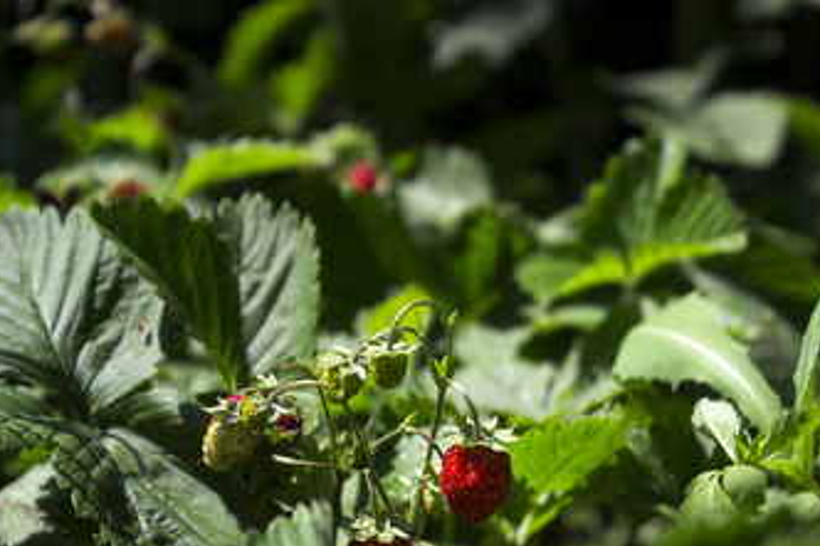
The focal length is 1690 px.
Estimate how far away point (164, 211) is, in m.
0.374
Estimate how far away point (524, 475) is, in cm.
37.1
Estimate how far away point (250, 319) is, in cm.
38.1
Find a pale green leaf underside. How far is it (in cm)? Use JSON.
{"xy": [53, 310], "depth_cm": 37.1}
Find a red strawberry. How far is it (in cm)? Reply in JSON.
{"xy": [475, 480], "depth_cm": 33.3}
